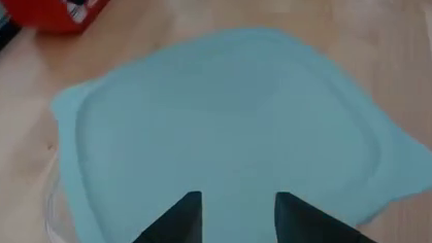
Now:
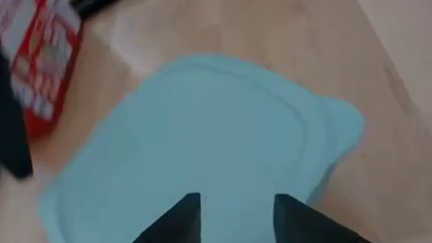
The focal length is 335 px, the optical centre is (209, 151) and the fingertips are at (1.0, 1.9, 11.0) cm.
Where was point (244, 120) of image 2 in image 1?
[306, 118]
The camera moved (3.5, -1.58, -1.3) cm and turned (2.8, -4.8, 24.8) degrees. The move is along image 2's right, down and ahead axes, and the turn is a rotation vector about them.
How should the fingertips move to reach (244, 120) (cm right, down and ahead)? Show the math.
In image 1: (306, 118)
Lens distortion: small
Corrected for the turn = (306, 118) rotated by (-2.8, 4.8, -24.8) degrees = (316, 89)
Disparity in x = 316 − 244 = 72 px
Pixels from centre = 316 − 209 = 107 px
Depth = (focal length × move right − pixels from centre × move ahead) / disparity = (335 × 3.5 − 107 × (-1.3)) / 72 = (1172.5 − (-139.1)) / 72 = 1311.6 / 72 = 18.2 cm
Right of the camera = (x − centre x) × depth / focal length = (244 − 209) × 18.2 / 335 = 1.9 cm
Down from the camera = (y − centre y) × depth / focal length = (120 − 151) × 18.2 / 335 = -1.7 cm
From the fingertips = (right, down, depth) − fingertips = (1.9, -1.7, 18.2) − (1.0, 1.9, 11.0) = (0.9, -3.6, 7.2) cm
Between the fingers? no
